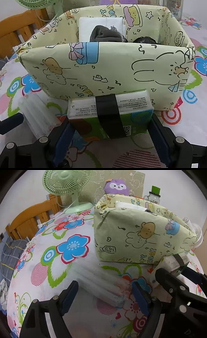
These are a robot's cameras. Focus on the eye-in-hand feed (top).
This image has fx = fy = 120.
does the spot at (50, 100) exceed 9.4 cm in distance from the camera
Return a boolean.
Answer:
True
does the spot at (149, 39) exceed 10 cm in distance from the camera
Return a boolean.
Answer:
True
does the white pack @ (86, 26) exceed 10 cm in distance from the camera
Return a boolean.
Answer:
True
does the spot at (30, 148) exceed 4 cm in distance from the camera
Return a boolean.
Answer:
True
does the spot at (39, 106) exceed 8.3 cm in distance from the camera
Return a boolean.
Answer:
True
